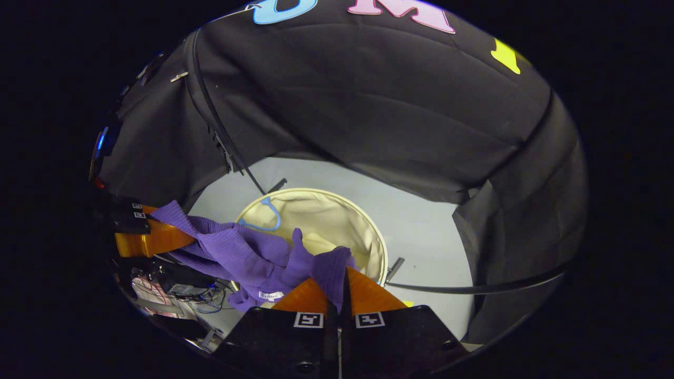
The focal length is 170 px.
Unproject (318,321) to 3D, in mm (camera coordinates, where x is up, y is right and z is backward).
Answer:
(-72, -10, -61)

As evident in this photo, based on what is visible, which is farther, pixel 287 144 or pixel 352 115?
pixel 287 144

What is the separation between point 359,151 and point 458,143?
1.592 ft

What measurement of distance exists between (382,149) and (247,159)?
88.1cm

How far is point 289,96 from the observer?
0.63 m

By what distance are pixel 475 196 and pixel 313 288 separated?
0.96 metres

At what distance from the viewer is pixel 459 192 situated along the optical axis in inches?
32.48

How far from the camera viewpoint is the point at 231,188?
3.351 feet

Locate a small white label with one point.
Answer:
(270, 296)

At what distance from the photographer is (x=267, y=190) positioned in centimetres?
96.6

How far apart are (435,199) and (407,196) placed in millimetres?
166

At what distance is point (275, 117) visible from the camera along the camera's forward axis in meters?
0.77

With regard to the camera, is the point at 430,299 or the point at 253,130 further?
the point at 253,130

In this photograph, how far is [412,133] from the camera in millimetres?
618

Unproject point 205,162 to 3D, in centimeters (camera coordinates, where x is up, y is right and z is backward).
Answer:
(25.2, -96.4, -93.5)

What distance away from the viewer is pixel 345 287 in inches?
4.24

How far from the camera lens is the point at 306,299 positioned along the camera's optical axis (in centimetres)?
8.9

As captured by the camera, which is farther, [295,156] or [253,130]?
[295,156]
